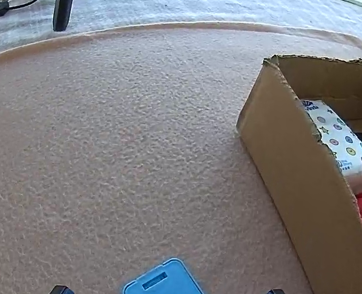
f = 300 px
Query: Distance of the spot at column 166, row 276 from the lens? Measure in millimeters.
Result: ~136 millimeters.
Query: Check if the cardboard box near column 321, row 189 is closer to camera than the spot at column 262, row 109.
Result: Yes.
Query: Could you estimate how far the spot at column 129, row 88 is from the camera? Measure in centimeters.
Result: ~22.0 centimeters.
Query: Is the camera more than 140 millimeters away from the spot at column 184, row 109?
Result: Yes.
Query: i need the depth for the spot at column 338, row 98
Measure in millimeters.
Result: ~219 millimeters.
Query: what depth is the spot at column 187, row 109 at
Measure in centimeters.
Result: ~21.6 centimeters.
